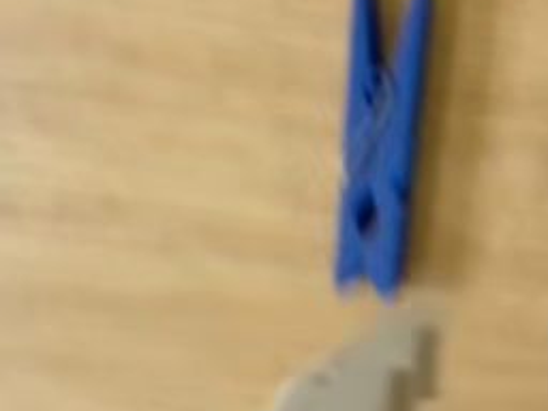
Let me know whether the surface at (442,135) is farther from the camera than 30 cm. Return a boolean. false
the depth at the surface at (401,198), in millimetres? 150 mm
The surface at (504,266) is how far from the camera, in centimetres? 15 cm
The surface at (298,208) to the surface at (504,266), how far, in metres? 0.04 m
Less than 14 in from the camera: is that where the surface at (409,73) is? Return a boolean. true
